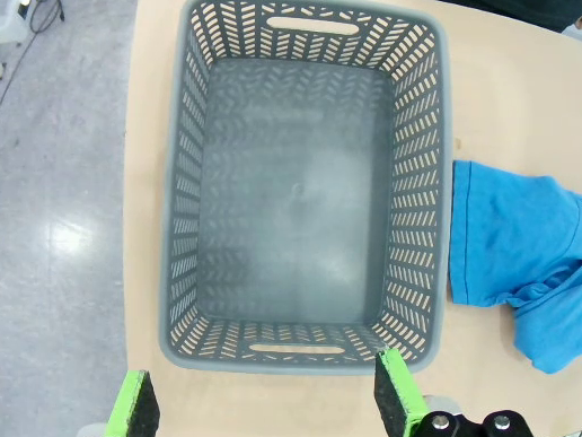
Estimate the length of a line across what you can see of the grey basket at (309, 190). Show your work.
Real size ≈ 21.9 cm
Edges: (167, 177), (449, 190)
Size in the image = sqrt((449 - 167)^2 + (190 - 177)^2) = 282 px
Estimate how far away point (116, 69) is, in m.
1.25
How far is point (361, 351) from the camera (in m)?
0.34
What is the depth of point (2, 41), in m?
1.21
